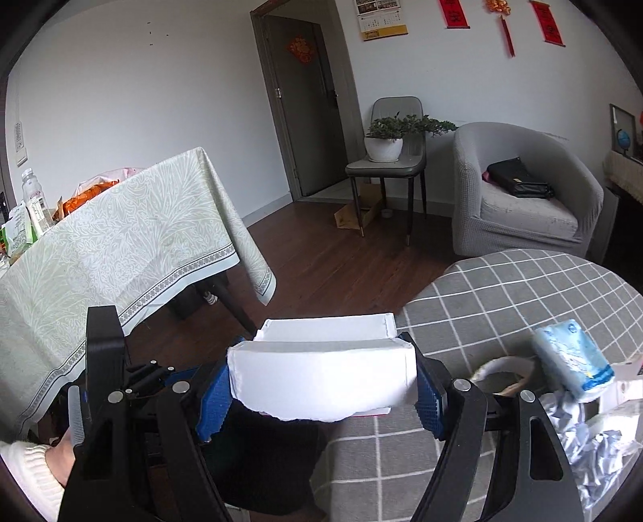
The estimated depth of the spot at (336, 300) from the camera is 1.06m.
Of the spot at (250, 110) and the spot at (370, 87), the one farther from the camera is the spot at (250, 110).
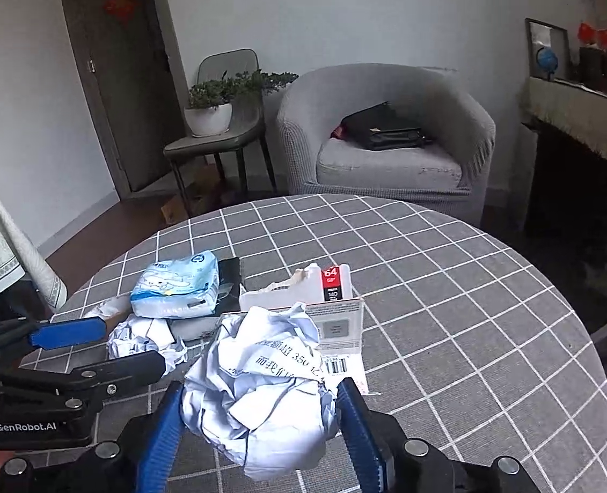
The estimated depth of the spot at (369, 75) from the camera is 1.31m.
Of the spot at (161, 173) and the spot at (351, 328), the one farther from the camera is the spot at (161, 173).
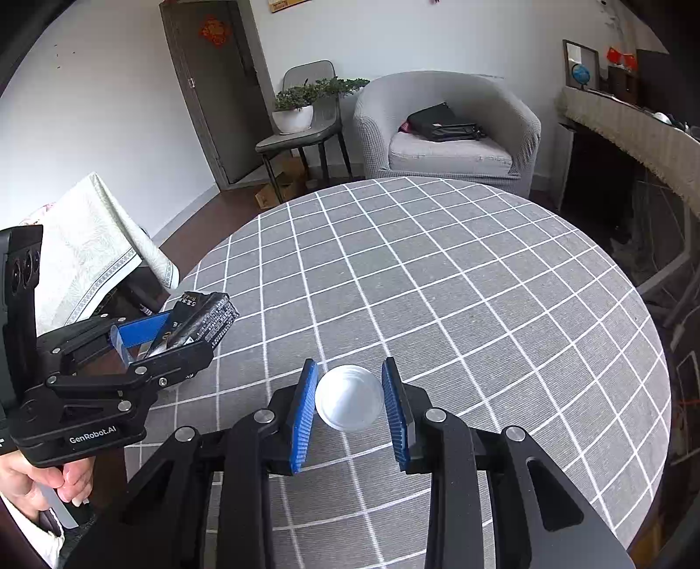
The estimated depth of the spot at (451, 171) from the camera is 0.86m.
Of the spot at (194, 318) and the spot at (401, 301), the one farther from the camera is the spot at (401, 301).
